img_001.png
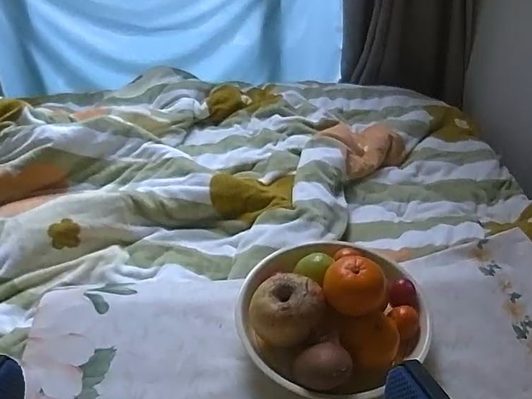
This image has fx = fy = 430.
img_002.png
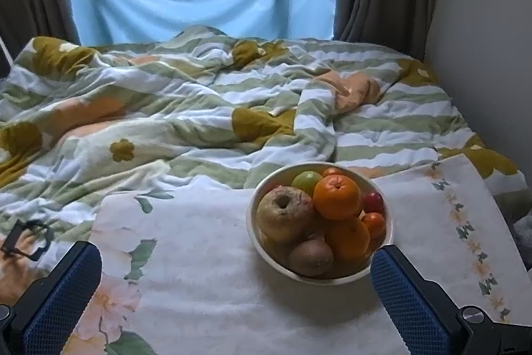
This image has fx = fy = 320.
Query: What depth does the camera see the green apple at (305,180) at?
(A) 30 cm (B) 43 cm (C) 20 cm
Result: B
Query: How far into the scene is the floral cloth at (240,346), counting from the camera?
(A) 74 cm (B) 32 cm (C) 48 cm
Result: B
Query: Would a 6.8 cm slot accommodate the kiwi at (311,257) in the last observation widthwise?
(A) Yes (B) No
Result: A
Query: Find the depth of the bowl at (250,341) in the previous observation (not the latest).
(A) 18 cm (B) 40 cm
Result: B
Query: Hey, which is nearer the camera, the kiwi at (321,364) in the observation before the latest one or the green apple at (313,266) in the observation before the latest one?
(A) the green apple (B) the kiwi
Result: B
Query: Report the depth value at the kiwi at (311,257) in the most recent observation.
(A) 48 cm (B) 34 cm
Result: B
